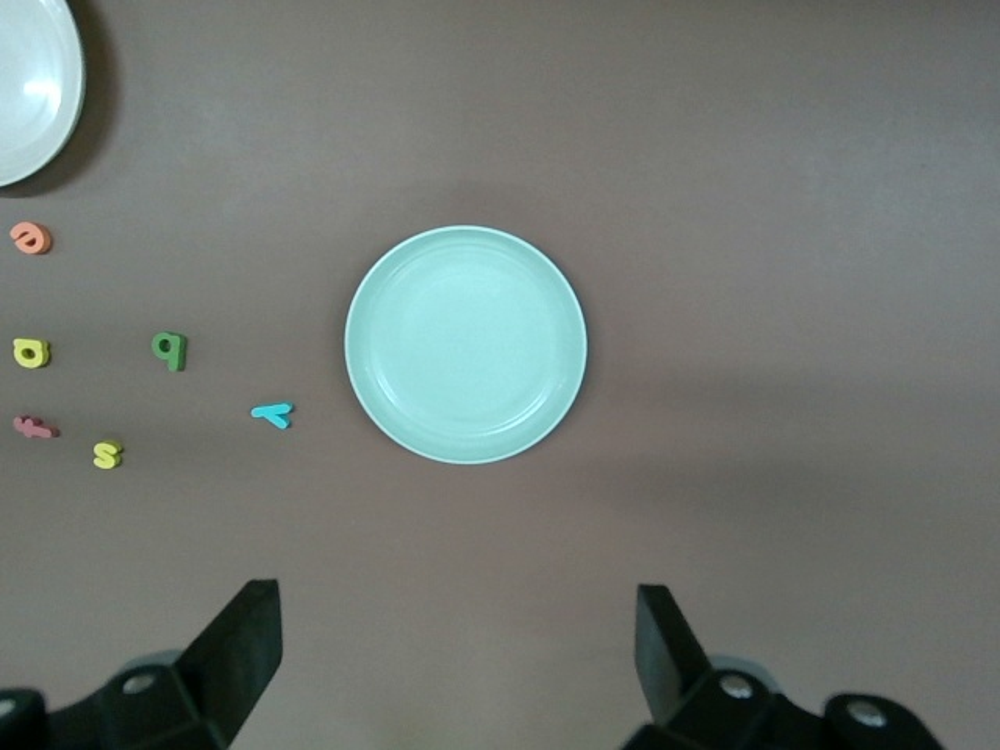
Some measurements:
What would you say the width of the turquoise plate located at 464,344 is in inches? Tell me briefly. Around 7.8 in, I'd say.
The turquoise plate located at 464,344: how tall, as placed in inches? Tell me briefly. Its top is 0.9 in up.
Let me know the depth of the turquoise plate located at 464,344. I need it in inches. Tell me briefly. I'd say 20.4 in.
